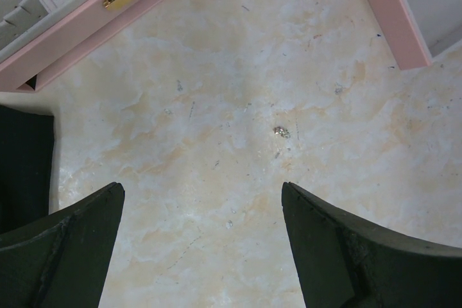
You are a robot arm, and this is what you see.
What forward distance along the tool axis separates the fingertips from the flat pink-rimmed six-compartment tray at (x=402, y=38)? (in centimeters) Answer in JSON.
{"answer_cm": 16}
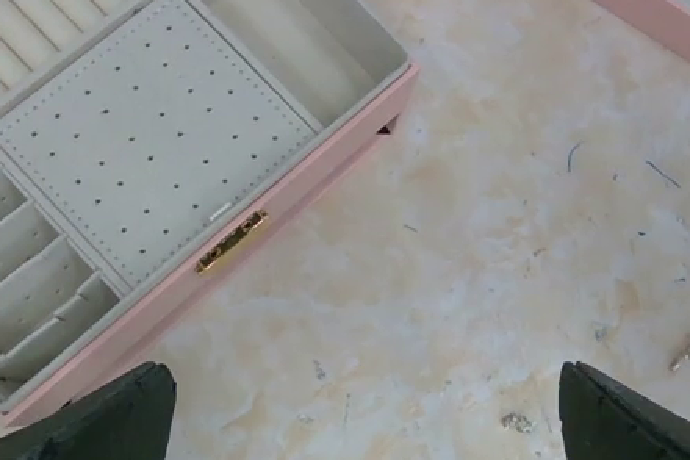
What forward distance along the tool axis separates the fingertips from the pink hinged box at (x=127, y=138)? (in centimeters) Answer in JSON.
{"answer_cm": 15}
